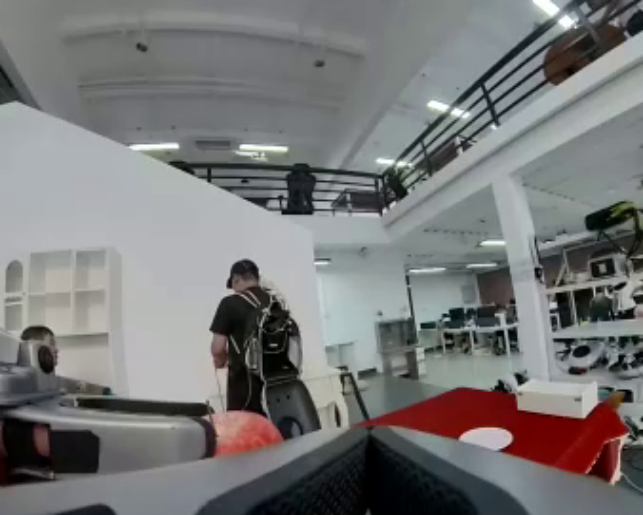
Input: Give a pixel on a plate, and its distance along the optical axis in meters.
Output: [486, 434], 0.7 metres
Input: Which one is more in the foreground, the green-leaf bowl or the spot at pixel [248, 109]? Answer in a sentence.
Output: I don't see any green-leaf bowl in this image.
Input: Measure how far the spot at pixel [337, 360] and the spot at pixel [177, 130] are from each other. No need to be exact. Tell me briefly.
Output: Just about 6.4 metres.
